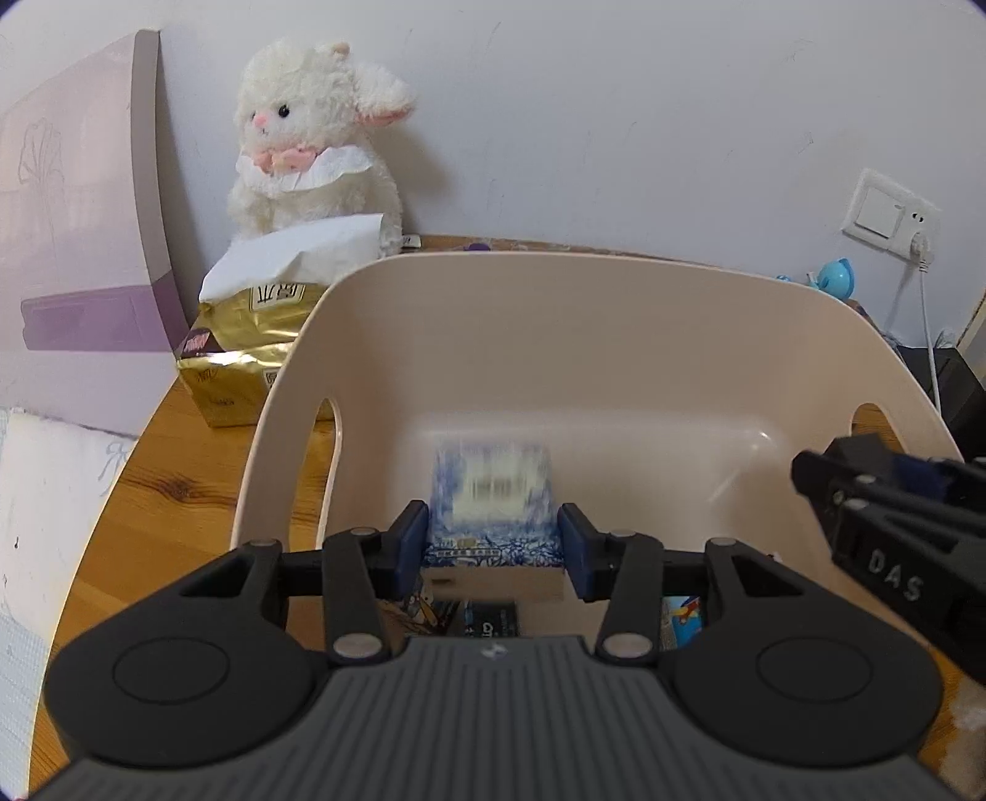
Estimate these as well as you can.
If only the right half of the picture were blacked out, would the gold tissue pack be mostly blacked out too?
no
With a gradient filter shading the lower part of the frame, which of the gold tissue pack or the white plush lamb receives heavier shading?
the gold tissue pack
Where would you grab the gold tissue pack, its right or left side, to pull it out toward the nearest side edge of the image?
left
